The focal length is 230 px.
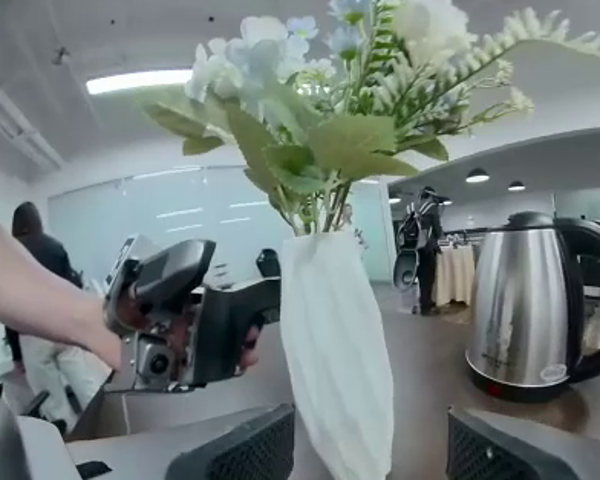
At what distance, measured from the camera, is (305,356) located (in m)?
0.122

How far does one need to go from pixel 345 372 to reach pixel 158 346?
152 mm

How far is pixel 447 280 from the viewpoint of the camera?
221.4cm

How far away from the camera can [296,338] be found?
0.126 metres

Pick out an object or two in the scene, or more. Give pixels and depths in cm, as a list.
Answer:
- white vase [337, 367]: 11.5 cm

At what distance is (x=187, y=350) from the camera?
19.9cm

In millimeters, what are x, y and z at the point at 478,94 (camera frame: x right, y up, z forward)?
(2140, 2111, 2350)

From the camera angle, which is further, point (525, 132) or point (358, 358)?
point (525, 132)

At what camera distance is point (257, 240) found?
10.599ft

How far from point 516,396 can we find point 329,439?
0.714ft

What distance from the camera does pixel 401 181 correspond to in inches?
169.78

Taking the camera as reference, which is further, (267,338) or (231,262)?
(231,262)

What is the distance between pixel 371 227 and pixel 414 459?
417.7cm

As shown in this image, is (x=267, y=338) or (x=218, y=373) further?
(x=267, y=338)

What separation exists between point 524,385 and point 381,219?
14.128ft

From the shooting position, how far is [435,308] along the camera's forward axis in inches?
88.40

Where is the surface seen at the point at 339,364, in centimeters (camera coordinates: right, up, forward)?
(1.9, -6.9, 11.5)

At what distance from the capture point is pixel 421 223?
218.5cm
